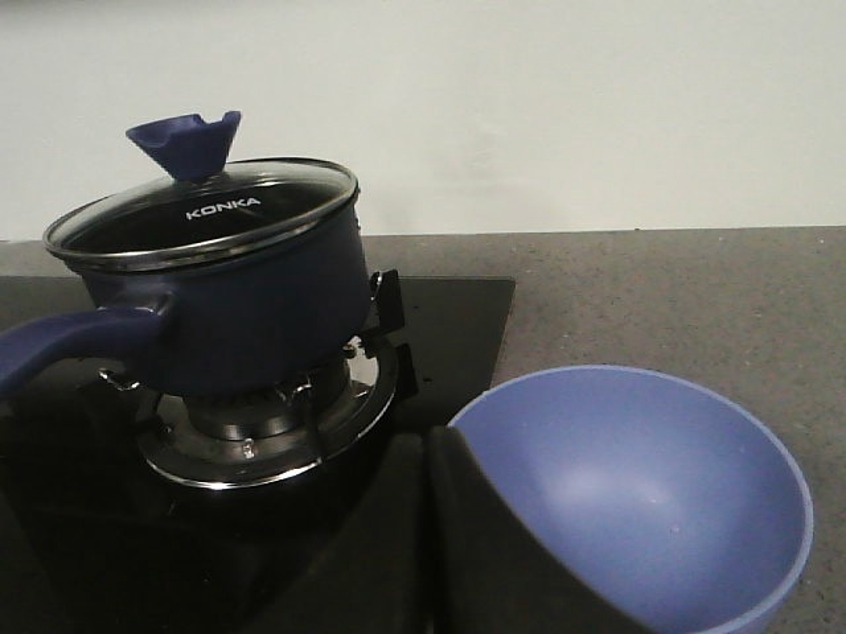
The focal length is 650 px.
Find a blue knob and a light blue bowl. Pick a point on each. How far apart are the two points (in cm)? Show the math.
Blue knob: at (189, 145), depth ≈ 36.8 cm
Light blue bowl: at (651, 482), depth ≈ 32.8 cm
Gap across the image ≈ 30.5 cm
Depth gap = 36.8 - 32.8 = 4.0 cm
Straight-line distance = √(gap across the image² + depth gap²) = √(30.5² + 4.0²) = 30.8 cm
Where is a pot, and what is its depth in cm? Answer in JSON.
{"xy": [221, 270], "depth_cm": 31.9}
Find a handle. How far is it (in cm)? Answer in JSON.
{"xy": [115, 330], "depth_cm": 28.6}
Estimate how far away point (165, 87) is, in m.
0.638
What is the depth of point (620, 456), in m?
0.335
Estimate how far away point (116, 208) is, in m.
0.371
